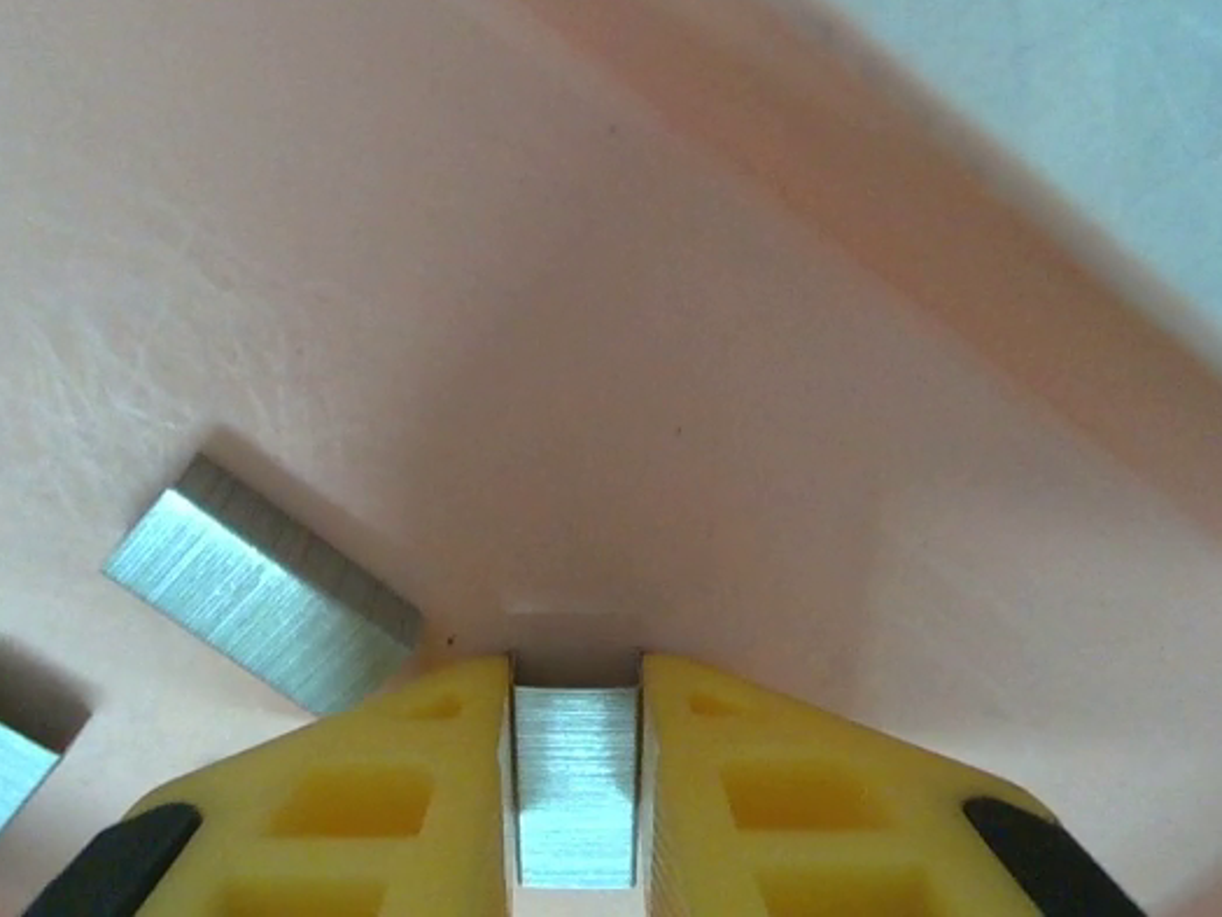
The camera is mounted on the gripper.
The distance separating the staples at (262,584) and the tray at (525,218) is roughly 4.0cm.
The width across the staples works out to 1.4cm.
The maximum extent of the staples is roughly 2.7cm.
